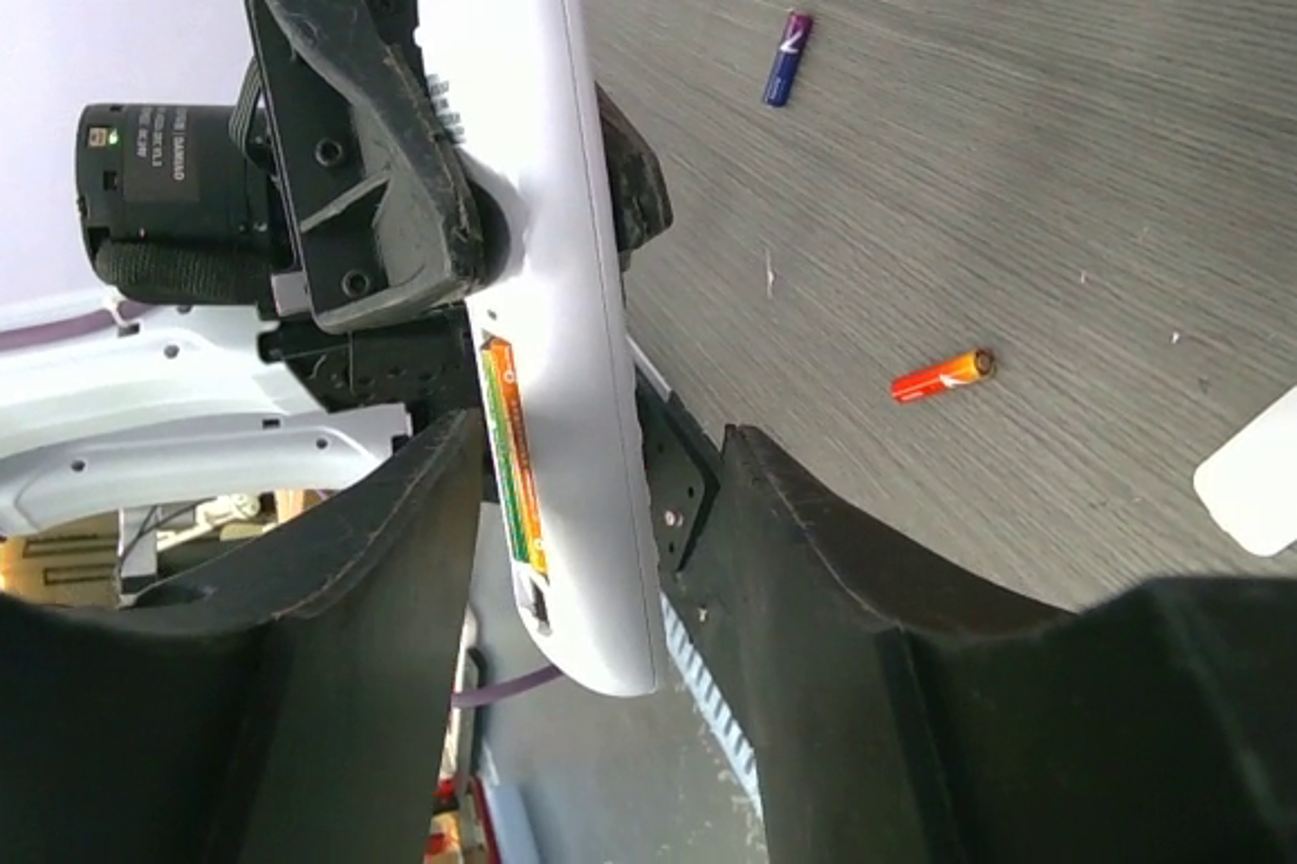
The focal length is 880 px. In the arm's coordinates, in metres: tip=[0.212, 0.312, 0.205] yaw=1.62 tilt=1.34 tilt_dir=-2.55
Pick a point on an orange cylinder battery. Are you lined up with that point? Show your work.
Orange cylinder battery: at (968, 369)
Where the gripper would land if it went straight down: (599, 430)
Offset right in the picture: about -0.086 m, after correcting for the viewing angle (in raw pixels, the point is right of the landing spot)
Offset up in the picture: about 0.021 m
Picture right, in the arm's axes = (cos(yaw), sin(yaw)) = (cos(1.62), sin(1.62)) = (-0.049, 0.999)
Picture up, in the arm's axes = (-sin(yaw), cos(yaw)) = (-0.999, -0.049)
Move = offset right * picture right + offset up * picture up = -0.086 * (-0.049, 0.999) + 0.021 * (-0.999, -0.049) = (-0.017, -0.087) m
Target = tip + move = (0.212, 0.312) + (-0.017, -0.087) = (0.195, 0.225) m
Length of the move = sqrt((-0.017)^2 + (-0.087)^2) = 0.089 m
Lined up (within 0.02 m)? 0.089 >= 0.02, so no
